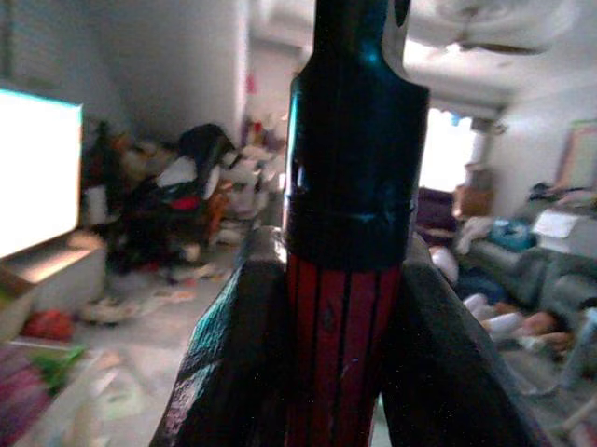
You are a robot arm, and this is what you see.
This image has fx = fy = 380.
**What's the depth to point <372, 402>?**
7.2 cm, roughly.

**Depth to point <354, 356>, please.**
I'd say 6.4 cm.

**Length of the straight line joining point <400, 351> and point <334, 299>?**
The distance is about 2.1 cm.

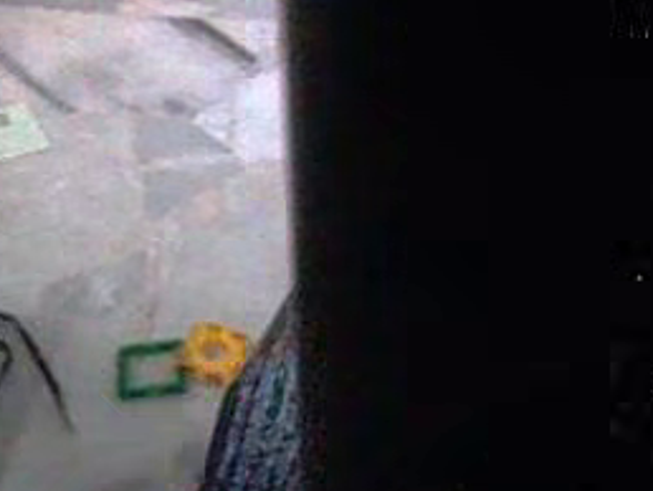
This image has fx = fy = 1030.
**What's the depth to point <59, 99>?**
146.5 cm, roughly.

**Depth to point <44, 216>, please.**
I'd say 127.6 cm.

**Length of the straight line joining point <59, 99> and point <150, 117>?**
The distance is about 13.8 cm.

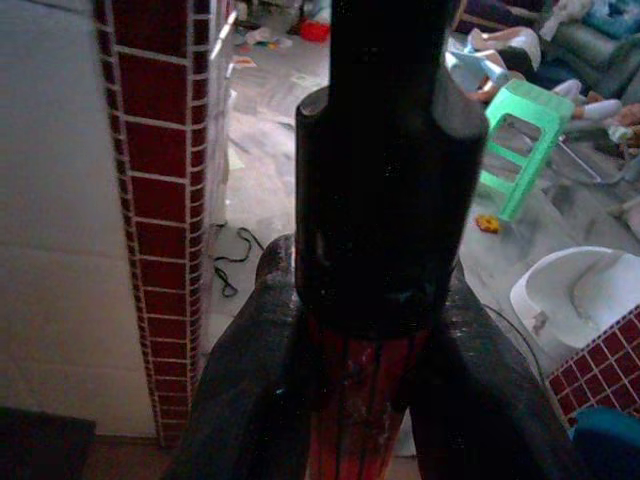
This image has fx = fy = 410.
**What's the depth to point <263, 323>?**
6.2 cm, roughly.

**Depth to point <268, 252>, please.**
I'd say 8.8 cm.

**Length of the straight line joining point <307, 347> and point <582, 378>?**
The distance is about 108.4 cm.

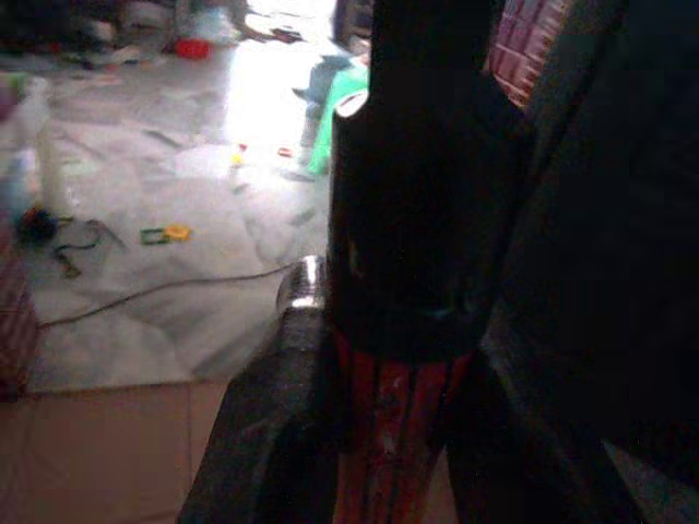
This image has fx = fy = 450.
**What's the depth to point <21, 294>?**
86.4 cm, roughly.

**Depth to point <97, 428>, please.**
I'd say 85.1 cm.

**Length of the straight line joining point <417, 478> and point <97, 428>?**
The distance is about 95.8 cm.

